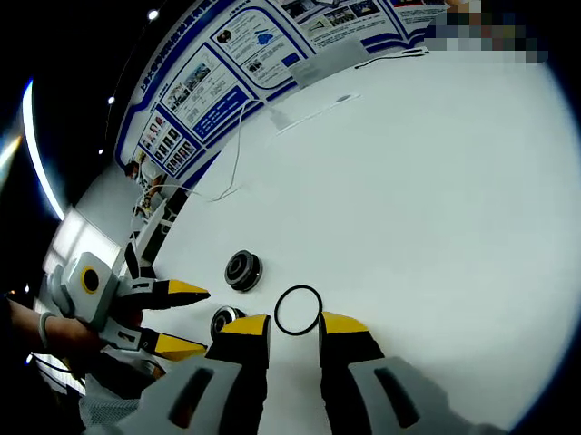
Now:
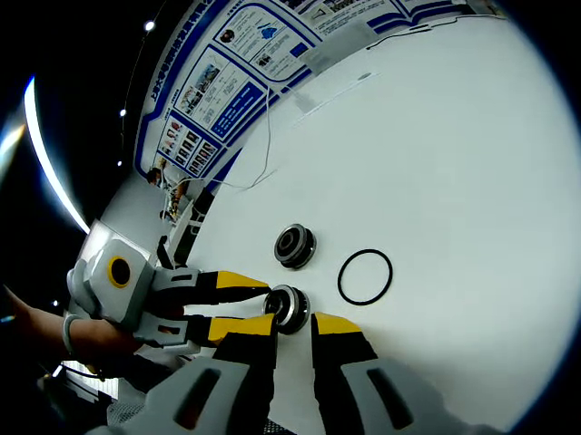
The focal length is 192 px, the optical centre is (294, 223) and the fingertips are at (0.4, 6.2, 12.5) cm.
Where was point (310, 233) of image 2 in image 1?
[257, 260]
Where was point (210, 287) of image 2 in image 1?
[163, 293]
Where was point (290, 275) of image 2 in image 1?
[236, 297]
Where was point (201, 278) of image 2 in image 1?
[156, 286]
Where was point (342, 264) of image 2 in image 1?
[280, 295]
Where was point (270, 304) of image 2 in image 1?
[216, 322]
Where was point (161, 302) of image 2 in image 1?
[124, 309]
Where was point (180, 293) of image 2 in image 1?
[139, 297]
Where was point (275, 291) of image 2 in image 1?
[221, 311]
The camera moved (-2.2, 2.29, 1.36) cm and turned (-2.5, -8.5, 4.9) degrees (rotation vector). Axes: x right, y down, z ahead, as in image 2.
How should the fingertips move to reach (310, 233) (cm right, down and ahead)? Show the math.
Same point in image 1: (257, 260)
Lens distortion: too large to triangulate
Estimated depth ≈ 19.0 cm
Right of the camera = (x − centre x) × depth / focal length = (310 − 294) × 19.0 / 192 = 1.6 cm
Down from the camera = (y − centre y) × depth / focal length = (233 − 223) × 19.0 / 192 = 1.0 cm
From the fingertips = (right, down, depth) − fingertips = (1.6, 1.0, 19.0) − (0.4, 6.2, 12.5) = (1.2, -5.2, 6.5) cm
Between the fingers? no
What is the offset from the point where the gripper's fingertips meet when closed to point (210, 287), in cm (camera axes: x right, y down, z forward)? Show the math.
Same point in image 1: (163, 293)
Lens distortion: too large to triangulate
Estimated depth ≈ 15.2 cm
Right of the camera ≈ -7.4 cm
Down from the camera ≈ 5.7 cm
From the fingertips = (right, down, depth) − fingertips = (-7.4, 5.7, 15.2) − (0.4, 6.2, 12.5) = (-7.8, -0.5, 2.7) cm
Between the fingers? no
